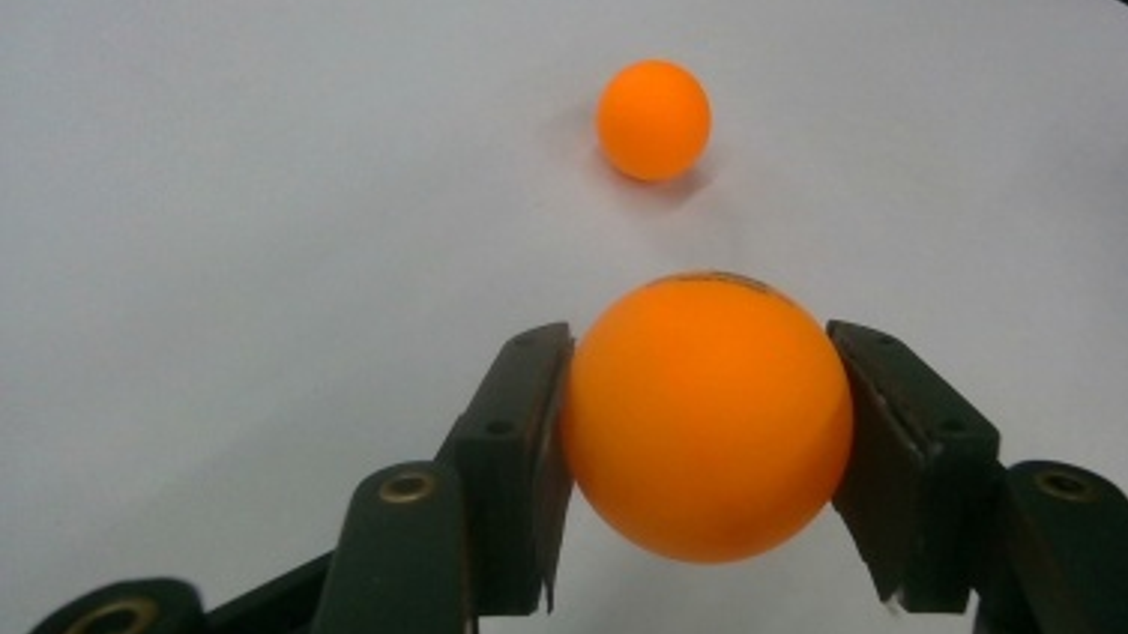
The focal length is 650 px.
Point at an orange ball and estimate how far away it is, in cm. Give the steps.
Location: (653, 103)
Endpoints: (611, 162), (696, 78)
Apparent size = √((696 − 611)² + (162 − 78)²) = 120 px
Real size ≈ 3.9 cm
Distance from the camera = focal length × real size ÷ apparent size = 650 × 3.9 ÷ 120 = 21.1 cm
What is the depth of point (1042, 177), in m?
0.29
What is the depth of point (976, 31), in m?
0.34
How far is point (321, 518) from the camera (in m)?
0.16
